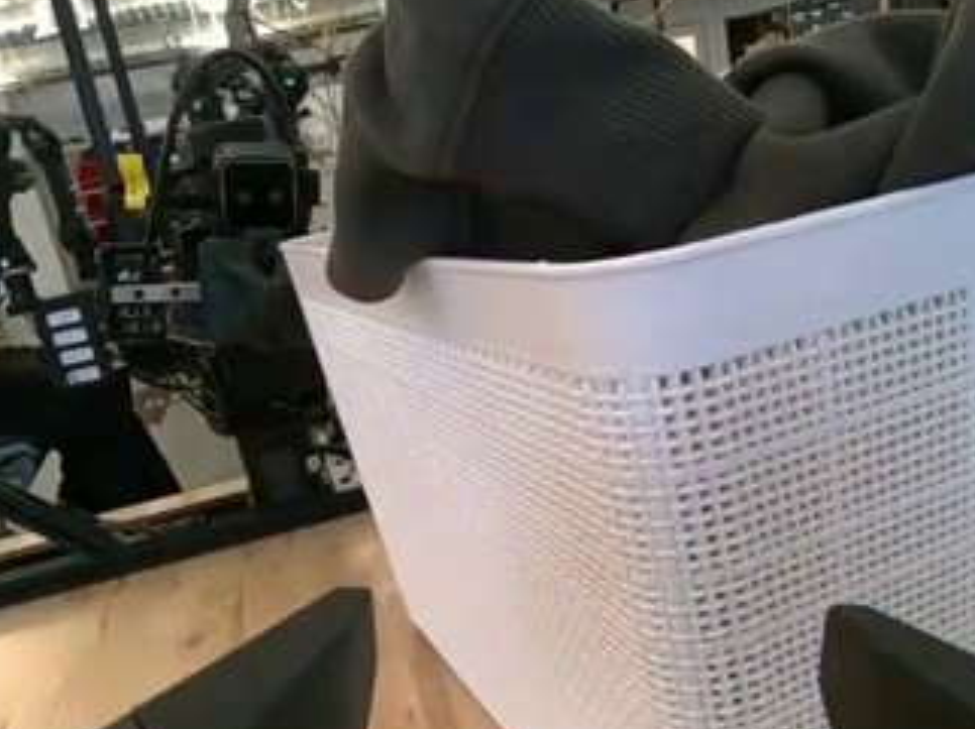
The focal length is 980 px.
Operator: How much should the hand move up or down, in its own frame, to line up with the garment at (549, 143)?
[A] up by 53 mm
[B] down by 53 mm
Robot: [A]
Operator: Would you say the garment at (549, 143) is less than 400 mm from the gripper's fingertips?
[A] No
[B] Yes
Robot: [B]
